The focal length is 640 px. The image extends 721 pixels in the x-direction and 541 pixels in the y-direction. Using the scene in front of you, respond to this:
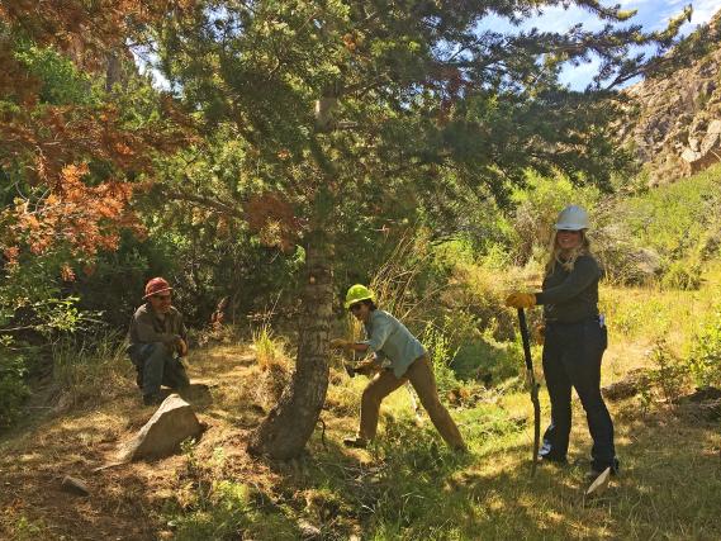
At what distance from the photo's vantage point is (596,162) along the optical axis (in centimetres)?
414

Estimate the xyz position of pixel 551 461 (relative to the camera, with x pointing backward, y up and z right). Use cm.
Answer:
(-466, -141, 141)

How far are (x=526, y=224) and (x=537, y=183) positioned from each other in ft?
5.77

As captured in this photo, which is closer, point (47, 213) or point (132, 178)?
point (47, 213)

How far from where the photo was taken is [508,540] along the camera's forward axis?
11.9 ft

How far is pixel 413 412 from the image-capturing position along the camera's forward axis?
641cm

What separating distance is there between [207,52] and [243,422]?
324 centimetres

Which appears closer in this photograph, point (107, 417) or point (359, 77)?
point (359, 77)

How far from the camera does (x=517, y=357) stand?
8.25 meters

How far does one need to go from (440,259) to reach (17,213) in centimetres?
725

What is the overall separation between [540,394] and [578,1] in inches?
158

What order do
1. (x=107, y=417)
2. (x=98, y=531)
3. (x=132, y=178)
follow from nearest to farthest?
(x=98, y=531)
(x=107, y=417)
(x=132, y=178)

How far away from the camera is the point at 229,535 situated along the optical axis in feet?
13.1

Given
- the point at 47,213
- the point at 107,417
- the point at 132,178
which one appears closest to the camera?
the point at 47,213

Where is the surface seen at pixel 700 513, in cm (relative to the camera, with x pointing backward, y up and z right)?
(-352, -136, 190)

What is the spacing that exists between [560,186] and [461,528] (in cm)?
1173

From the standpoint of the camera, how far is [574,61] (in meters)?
4.57

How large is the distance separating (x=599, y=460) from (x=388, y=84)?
116 inches

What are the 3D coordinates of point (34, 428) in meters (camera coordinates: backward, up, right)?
(-5.70, -1.40, -2.88)

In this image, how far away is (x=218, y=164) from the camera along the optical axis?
4.58m

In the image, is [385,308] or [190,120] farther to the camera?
[385,308]

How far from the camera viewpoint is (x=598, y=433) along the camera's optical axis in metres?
4.18

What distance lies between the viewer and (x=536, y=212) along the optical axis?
13.8m
